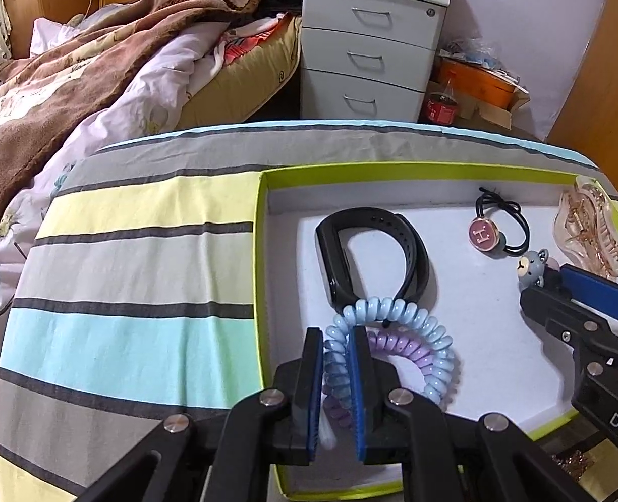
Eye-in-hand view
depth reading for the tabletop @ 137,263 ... 16.2 cm
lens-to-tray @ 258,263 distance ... 12.8 cm
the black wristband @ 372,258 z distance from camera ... 16.3 cm
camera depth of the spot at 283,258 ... 16.2 cm
